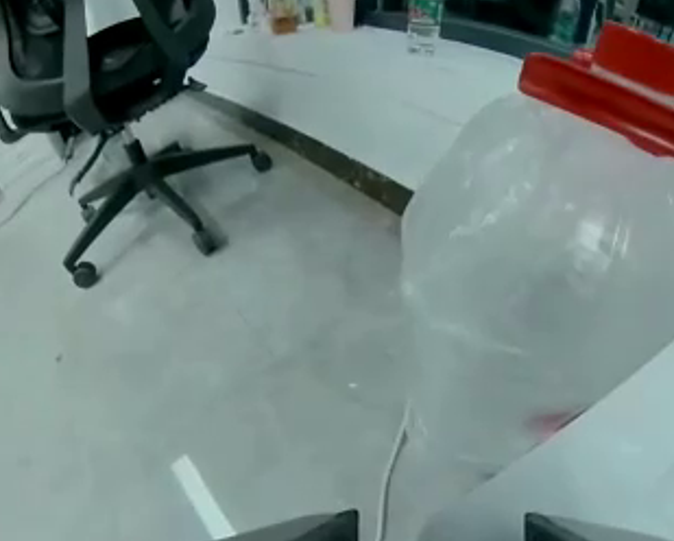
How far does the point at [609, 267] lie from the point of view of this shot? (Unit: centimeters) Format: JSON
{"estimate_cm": 14.7}
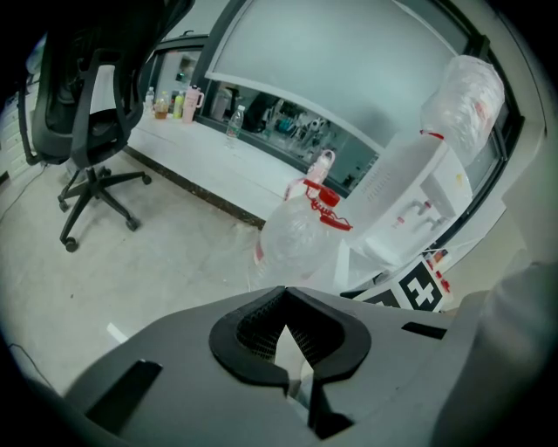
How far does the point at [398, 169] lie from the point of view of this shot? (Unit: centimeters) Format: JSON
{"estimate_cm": 31.7}
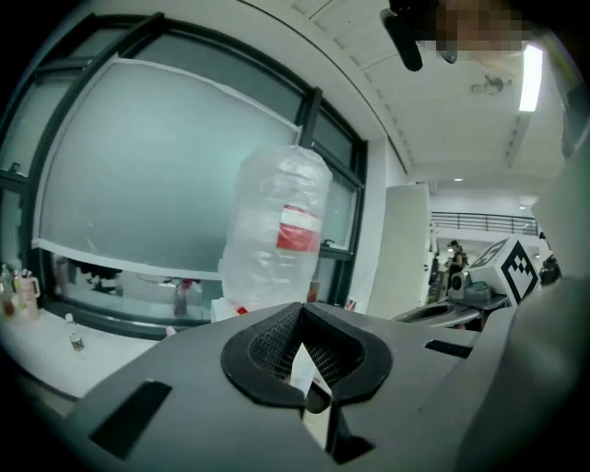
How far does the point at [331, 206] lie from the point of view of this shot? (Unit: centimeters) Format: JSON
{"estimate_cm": 126.4}
